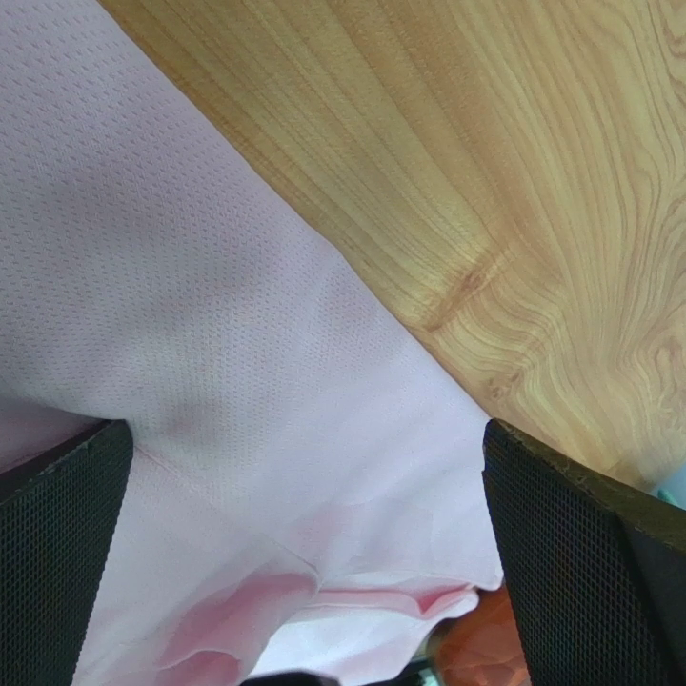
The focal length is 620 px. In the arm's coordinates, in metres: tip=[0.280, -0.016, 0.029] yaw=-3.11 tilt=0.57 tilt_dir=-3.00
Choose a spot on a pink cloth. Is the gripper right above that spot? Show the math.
Pink cloth: at (3, 260)
Going straight down, the gripper lands at: (261, 373)
Error right in the picture: about -0.046 m
Error up in the picture: about 0.056 m
Picture right, in the arm's axes = (cos(yaw), sin(yaw)) = (cos(-3.11), sin(-3.11)) = (-1.000, -0.032)
Picture up, in the arm's axes = (-sin(yaw), cos(yaw)) = (0.032, -1.000)
Move = error right * picture right + error up * picture up = -0.046 * (-1.000, -0.032) + 0.056 * (0.032, -1.000) = (0.048, -0.055) m
Target = tip + move = (0.280, -0.016) + (0.048, -0.055) = (0.328, -0.071) m
Distance to move = sqrt(0.048^2 + (-0.055)^2) = 0.073 m
Lined up (within 0.02 m)? 0.073 >= 0.02, so no
